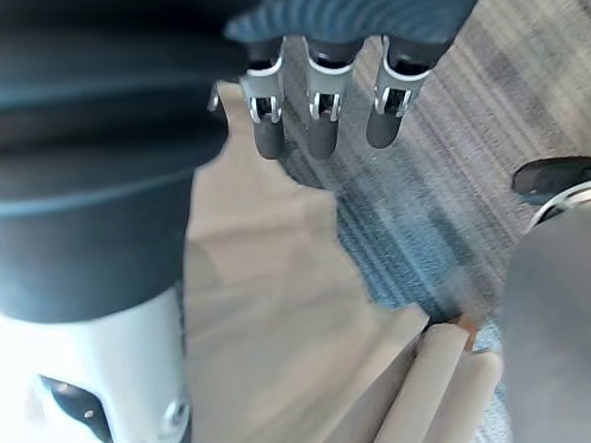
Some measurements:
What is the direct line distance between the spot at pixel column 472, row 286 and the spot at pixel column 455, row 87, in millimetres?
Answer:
About 327 millimetres.
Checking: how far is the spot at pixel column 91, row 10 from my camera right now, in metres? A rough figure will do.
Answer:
I'd say 0.04 metres.
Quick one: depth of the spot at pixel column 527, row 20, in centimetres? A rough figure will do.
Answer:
Somewhere near 53 centimetres.
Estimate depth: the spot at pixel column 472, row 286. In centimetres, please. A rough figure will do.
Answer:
The spot at pixel column 472, row 286 sits about 60 centimetres away.
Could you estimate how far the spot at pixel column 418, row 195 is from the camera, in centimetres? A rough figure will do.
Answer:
It's roughly 63 centimetres from the lens.
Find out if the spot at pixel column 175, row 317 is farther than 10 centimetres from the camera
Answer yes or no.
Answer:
No
